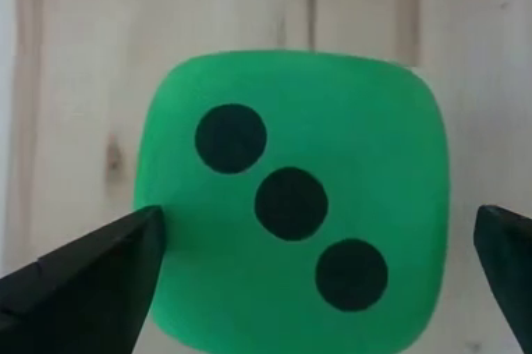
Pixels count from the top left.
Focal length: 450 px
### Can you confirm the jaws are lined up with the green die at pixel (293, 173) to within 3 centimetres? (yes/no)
Yes.

